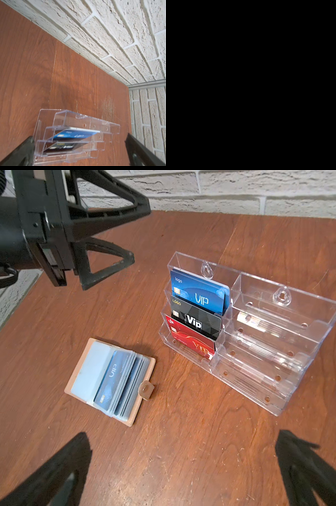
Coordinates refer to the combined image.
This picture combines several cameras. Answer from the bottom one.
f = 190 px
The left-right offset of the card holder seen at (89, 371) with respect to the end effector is 175 millimetres to the left.
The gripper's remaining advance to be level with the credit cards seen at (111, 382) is 179 millimetres.
